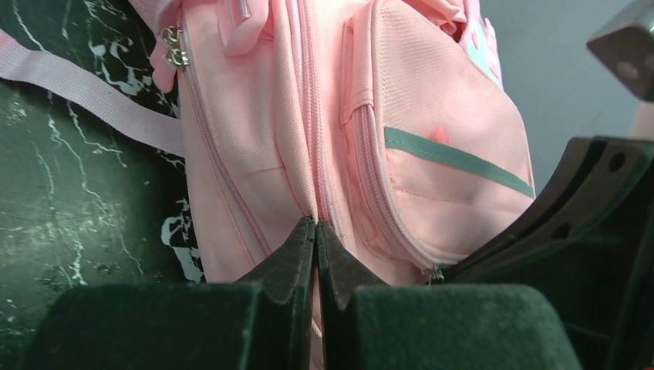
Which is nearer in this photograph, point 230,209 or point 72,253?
point 230,209

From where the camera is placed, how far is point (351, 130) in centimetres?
14.8

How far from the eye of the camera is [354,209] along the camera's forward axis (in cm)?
15.2

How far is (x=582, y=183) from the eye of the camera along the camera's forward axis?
0.136 meters

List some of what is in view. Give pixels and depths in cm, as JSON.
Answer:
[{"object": "bag", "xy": [432, 116], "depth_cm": 17.6}]

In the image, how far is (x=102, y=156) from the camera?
21.5 cm

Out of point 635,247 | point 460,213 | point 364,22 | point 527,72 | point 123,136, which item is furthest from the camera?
point 527,72

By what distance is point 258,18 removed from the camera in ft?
0.468

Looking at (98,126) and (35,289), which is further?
(98,126)

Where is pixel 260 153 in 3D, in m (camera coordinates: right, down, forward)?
(-0.026, -0.015, 0.143)

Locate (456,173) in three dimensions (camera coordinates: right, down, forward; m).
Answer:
(0.074, -0.008, 0.181)

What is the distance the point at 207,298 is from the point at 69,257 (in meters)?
0.209

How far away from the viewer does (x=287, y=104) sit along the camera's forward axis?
13.8 cm

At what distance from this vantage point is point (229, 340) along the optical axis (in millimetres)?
31

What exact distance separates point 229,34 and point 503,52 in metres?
0.575

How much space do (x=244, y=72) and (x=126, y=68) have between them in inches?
5.52

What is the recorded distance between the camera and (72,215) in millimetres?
196

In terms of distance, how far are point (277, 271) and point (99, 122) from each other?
200mm
